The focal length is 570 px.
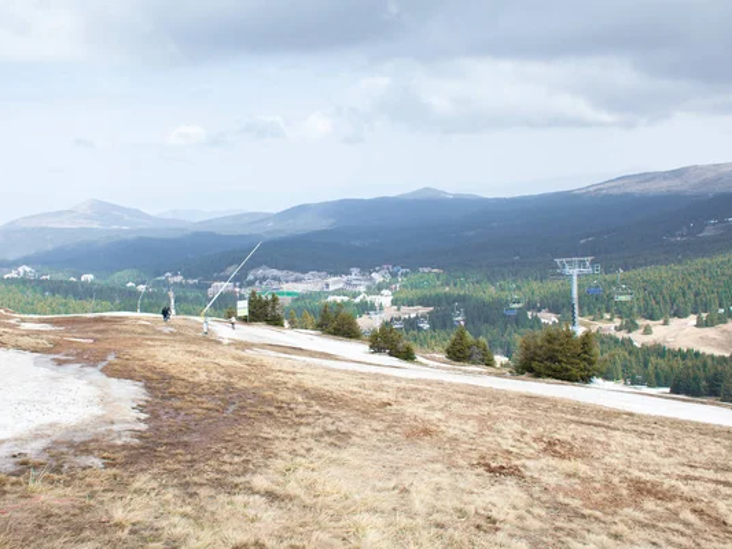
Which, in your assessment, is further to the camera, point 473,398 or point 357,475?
point 473,398

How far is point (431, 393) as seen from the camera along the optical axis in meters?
30.1

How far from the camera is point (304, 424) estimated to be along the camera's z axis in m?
20.1

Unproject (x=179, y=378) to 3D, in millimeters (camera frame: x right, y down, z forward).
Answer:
(-8142, 4539, 25038)

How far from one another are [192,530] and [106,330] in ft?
122

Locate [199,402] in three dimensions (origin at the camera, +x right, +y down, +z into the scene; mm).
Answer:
(-6140, 4761, 21223)

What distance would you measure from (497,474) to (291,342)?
41.9 meters

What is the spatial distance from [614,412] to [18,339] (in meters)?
31.9

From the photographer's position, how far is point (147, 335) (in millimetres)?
41892

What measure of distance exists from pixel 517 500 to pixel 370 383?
1638 cm

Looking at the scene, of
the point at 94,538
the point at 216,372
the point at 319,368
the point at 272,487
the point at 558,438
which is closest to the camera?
the point at 94,538

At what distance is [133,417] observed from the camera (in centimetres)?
1822

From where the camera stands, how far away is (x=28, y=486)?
11.8 metres

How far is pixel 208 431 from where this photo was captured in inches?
701

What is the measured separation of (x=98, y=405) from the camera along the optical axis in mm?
18977

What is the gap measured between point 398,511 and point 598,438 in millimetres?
13373

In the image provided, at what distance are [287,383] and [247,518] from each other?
1543 cm

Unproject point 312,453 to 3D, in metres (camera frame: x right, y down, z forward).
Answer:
(-1.57, 5.27, 16.84)

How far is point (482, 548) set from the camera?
1176 centimetres

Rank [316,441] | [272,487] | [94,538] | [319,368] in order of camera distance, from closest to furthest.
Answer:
[94,538]
[272,487]
[316,441]
[319,368]

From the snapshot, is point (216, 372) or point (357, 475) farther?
point (216, 372)

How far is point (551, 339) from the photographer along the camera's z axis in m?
57.8

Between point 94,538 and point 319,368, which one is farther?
point 319,368
